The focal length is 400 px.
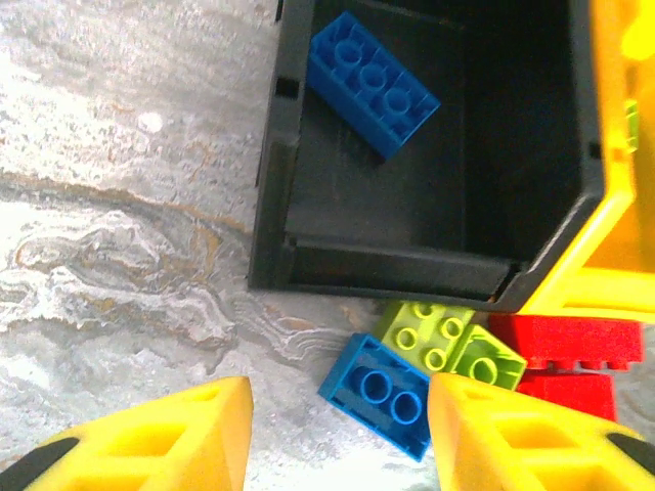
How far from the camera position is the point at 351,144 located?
0.205m

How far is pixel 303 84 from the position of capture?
0.120 m

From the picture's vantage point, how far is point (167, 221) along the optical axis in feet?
0.586

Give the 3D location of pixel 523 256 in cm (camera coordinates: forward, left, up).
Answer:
(16.6, -7.9, -0.4)

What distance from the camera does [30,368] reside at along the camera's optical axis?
15.6 cm

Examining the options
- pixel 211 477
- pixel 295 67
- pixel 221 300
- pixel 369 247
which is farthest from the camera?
pixel 221 300

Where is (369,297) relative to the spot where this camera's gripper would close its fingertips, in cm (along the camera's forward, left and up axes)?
(7.4, -1.4, 1.4)

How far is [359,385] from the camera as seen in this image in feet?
0.540

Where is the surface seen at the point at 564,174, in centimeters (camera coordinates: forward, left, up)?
(15.0, -8.7, 2.7)

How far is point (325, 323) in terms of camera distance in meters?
0.188

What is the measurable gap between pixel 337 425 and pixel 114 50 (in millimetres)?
202

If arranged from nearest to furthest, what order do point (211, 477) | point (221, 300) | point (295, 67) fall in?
point (211, 477)
point (295, 67)
point (221, 300)

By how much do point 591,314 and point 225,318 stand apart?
0.550 ft

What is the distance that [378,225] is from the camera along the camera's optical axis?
7.91 inches

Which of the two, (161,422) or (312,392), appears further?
(312,392)

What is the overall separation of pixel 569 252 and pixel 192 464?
153 millimetres

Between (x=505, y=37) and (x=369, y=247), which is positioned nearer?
(x=369, y=247)

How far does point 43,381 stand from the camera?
0.512 feet

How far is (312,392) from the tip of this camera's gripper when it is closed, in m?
0.094

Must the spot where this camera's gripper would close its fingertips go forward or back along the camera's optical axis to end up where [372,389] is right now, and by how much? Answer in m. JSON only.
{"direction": "forward", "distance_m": 0.077}

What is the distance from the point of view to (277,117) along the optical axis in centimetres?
11.7

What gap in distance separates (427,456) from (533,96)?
17.0 cm

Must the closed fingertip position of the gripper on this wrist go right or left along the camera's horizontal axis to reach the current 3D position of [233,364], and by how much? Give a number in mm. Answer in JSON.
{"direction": "left", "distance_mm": 44}

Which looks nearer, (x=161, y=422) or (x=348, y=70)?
(x=161, y=422)

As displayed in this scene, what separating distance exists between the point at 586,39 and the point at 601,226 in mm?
73

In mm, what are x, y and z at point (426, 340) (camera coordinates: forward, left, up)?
(178, -42, -42)

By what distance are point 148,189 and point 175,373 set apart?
0.081m
